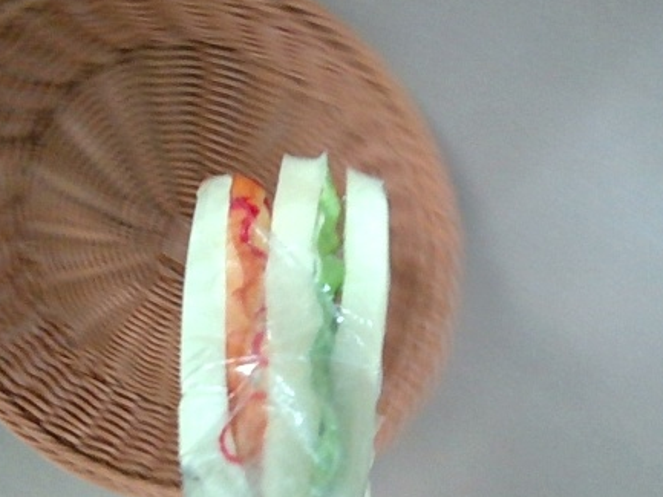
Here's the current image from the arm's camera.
Operator: Locate a sandwich with one point. It may not be in the frame, in which case answer "null".
Robot: column 279, row 381
Operator: Estimate the camera's range to the spot at pixel column 273, row 66. Measure in inches. A rough figure will do. Answer in a sentence.
Robot: The spot at pixel column 273, row 66 lies at roughly 12 inches from the camera.
Operator: Work out how far the round wicker basket at column 48, row 198 is from the camera's viewpoint. Measure in inches. A rough figure will do. Answer in a sentence. It may not be in the frame, in which case answer "null".
Robot: The camera is separated from the round wicker basket at column 48, row 198 by 14 inches.
